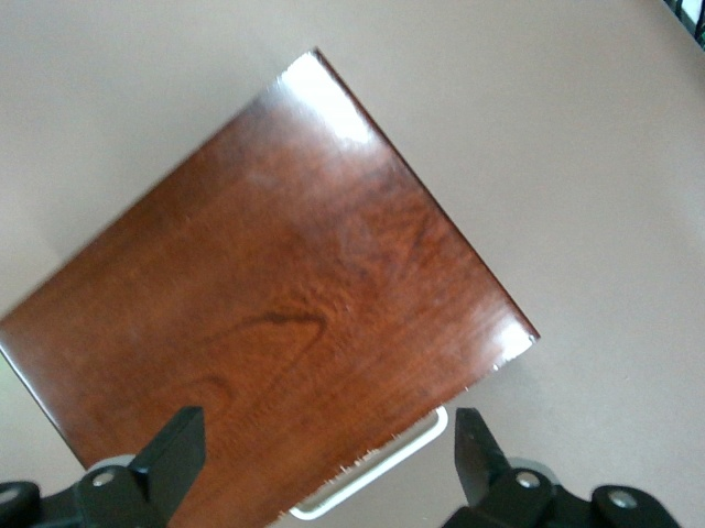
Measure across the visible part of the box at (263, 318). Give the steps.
True span: about 34.1 cm
Edge pixels: (80, 461), (427, 192)
Span in pixels = sqrt((427 - 80)^2 + (461 - 192)^2) = 439 px
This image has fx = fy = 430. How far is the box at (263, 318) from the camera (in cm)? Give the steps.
Distance from the camera = focal length * true span / span in pixels = 430 * 34.1 / 439 = 33.4 cm
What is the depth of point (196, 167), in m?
0.315
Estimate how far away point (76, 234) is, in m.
0.562
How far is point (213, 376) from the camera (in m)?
0.320
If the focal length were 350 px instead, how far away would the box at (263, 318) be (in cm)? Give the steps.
Distance from the camera = focal length * true span / span in pixels = 350 * 34.1 / 439 = 27.2 cm
